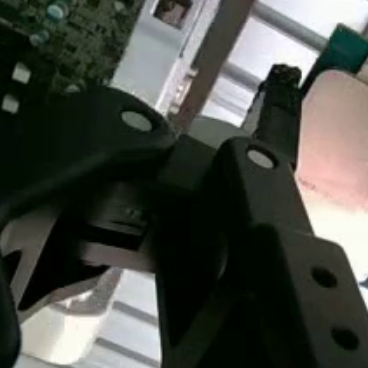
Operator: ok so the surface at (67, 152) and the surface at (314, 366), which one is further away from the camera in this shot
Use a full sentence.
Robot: Of the surface at (67, 152) and the surface at (314, 366), the one sitting further away is the surface at (67, 152).
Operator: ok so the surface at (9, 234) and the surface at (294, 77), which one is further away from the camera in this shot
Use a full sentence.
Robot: Of the surface at (9, 234) and the surface at (294, 77), the one sitting further away is the surface at (294, 77).
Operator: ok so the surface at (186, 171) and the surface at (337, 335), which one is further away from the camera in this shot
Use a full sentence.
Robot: Of the surface at (186, 171) and the surface at (337, 335), the one sitting further away is the surface at (186, 171).
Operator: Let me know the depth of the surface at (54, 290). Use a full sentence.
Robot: In camera coordinates, the surface at (54, 290) has a depth of 10 centimeters.
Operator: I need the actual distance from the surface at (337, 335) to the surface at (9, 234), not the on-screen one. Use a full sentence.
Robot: A straight line from the surface at (337, 335) to the surface at (9, 234) would be 4 centimeters long.
